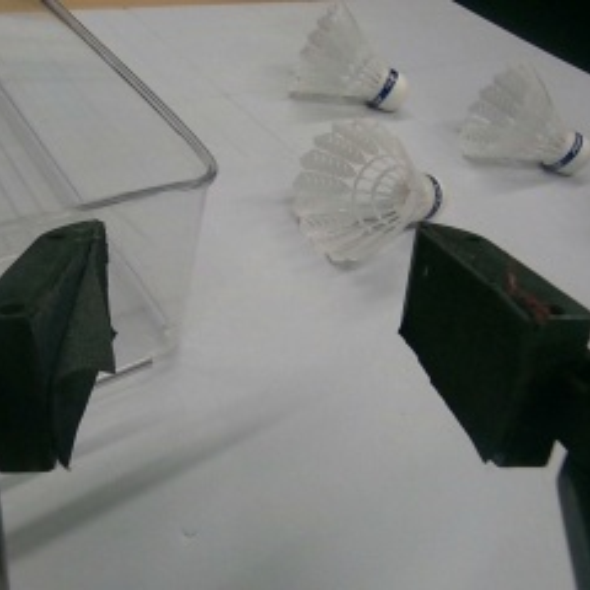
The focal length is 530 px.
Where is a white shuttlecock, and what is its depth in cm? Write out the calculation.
Location: (515, 129)
Edges: (522, 162), (537, 74)
Apparent size = √((537 - 522)² + (162 - 74)²) = 89 px
Physical size ≈ 5.3 cm
Depth = focal length · physical size / apparent size = 530 · 5.3 / 89 = 31.6 cm
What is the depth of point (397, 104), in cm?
37.3
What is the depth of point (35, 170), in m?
0.258
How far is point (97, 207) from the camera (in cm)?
12.2
